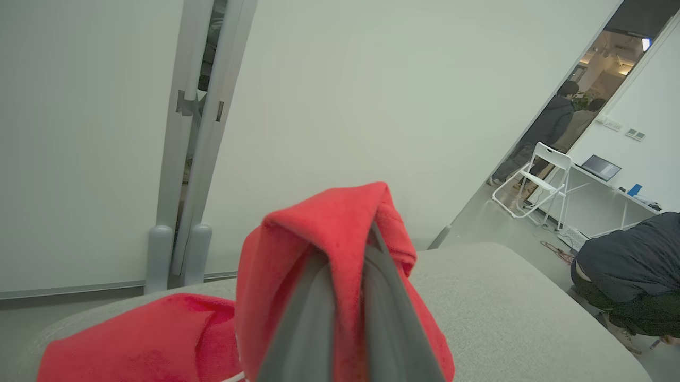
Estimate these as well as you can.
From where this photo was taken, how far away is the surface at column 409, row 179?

It's about 76.0 centimeters away.

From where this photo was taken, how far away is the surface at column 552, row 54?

It's about 74.0 centimeters away.

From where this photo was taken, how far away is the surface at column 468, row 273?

It's about 57.8 centimeters away.

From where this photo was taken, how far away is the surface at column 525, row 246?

It's about 213.1 centimeters away.

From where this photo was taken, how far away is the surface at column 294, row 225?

It's about 9.0 centimeters away.

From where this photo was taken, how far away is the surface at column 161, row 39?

It's about 32.9 centimeters away.

